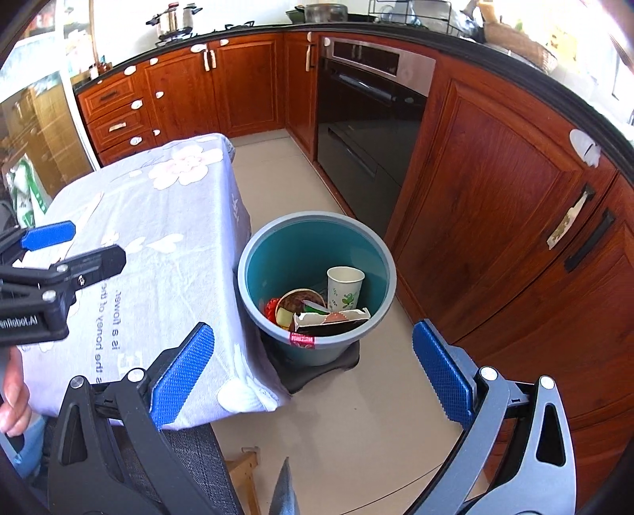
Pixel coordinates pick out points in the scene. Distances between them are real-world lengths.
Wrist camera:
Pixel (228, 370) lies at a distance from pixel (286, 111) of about 147.0 cm.
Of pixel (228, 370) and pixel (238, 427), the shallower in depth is pixel (228, 370).
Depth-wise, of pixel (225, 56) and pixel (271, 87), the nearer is pixel (225, 56).
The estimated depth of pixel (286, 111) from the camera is 129.5 cm.
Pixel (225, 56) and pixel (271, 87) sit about 34.9 cm from each other.
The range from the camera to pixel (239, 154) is 135.2 cm.
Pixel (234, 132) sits 132.9 cm from the camera.
